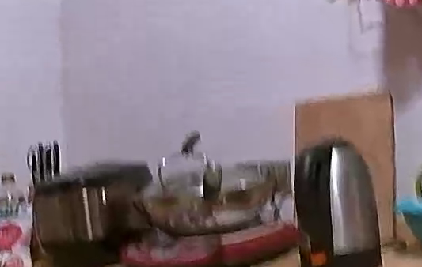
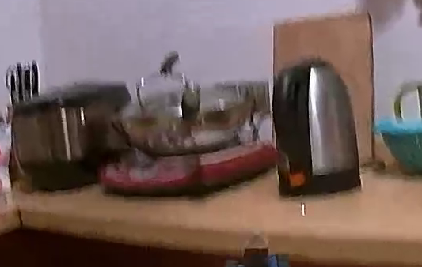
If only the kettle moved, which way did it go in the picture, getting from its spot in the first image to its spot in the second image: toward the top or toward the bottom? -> toward the top
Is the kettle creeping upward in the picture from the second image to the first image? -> no
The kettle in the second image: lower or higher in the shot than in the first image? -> higher
